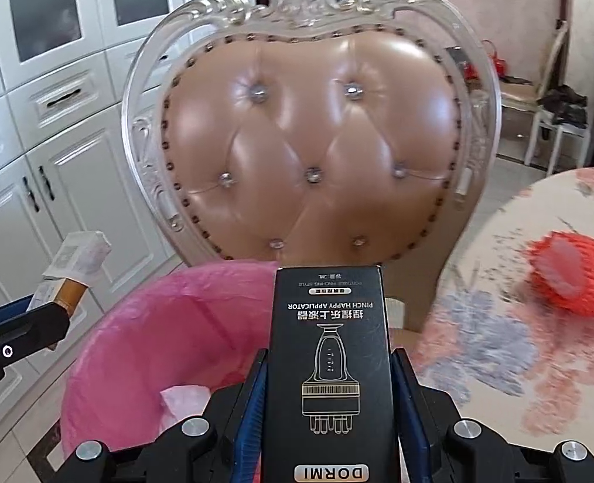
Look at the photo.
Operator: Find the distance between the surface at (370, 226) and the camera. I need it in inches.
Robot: about 20.9 in
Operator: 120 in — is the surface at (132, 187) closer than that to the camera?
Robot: yes
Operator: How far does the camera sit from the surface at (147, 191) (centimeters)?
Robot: about 50.4 cm
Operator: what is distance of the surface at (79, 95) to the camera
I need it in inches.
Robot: about 38.7 in
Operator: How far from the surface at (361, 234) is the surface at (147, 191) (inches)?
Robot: about 13.0 in
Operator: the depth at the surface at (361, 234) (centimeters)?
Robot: about 54.2 cm
